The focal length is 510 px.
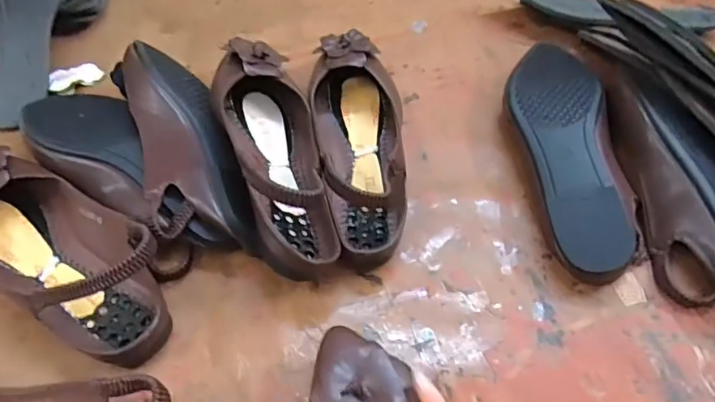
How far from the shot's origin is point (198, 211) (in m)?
0.405

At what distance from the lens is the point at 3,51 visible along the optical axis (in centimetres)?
52.8

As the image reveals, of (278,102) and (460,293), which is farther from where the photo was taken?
(278,102)

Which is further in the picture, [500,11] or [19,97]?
[500,11]

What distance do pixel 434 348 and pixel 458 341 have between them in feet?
0.064

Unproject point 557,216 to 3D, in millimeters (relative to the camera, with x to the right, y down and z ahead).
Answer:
(160, 13, 411)

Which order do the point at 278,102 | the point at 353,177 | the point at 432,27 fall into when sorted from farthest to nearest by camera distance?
the point at 432,27 → the point at 278,102 → the point at 353,177

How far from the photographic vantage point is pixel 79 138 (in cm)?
45.3

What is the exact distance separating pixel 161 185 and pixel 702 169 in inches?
17.04

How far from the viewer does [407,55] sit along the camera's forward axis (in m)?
0.585

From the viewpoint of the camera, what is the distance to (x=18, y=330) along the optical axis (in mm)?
385

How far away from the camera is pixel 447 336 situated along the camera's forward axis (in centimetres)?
38.7

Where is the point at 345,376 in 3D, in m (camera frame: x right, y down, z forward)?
(-0.007, 0.110, 0.322)

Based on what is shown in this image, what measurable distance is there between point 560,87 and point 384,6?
0.273 metres

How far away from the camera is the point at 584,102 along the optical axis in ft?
1.519

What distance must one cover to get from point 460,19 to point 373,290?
1.245 ft

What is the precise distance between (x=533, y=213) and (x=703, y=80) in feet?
0.588

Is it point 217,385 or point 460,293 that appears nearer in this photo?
point 217,385

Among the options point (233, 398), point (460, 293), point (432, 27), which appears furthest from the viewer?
point (432, 27)

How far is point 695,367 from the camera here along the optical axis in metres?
0.370

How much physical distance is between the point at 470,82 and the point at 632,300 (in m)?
0.266

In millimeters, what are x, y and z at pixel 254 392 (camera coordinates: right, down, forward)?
(-72, 135, 361)

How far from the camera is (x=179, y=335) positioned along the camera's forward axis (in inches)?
15.17
